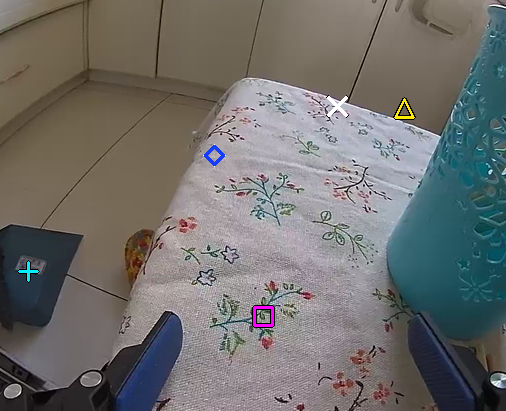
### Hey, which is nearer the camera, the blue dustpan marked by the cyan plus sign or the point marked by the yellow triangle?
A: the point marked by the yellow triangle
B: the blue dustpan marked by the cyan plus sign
B

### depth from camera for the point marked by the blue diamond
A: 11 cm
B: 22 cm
B

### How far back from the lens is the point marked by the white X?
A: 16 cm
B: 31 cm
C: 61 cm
B

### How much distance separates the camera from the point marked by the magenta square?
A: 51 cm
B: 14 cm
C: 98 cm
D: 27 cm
B

